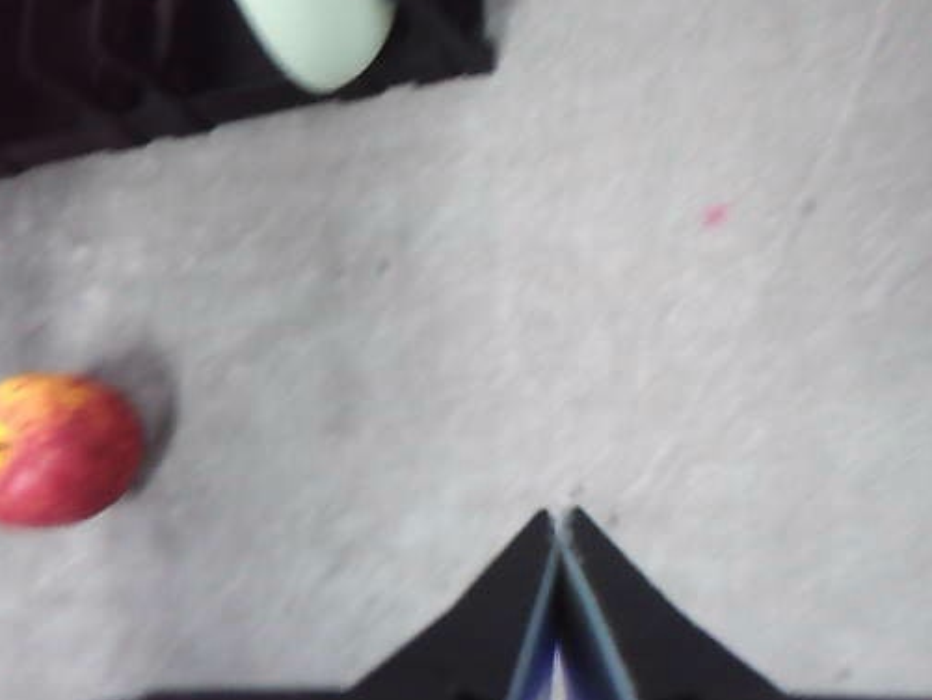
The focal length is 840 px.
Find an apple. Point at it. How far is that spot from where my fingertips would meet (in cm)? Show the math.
Where the fingertips would meet: pixel (562, 529), depth ≈ 13.4 cm
Apple: pixel (53, 451), depth ≈ 38.3 cm
Ahead = object depth - fingertip depth = 38.3 - 13.4 = 24.9 cm
Right of the fingertips ≈ -23.2 cm
Down from the fingertips ≈ 1.2 cm
Total distance = √(ahead² + right² + down²) = √(24.9² + (-23.2)² + 1.2²) = 34.1 cm
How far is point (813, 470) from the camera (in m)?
0.323
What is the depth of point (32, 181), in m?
0.493
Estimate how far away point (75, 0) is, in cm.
42.9
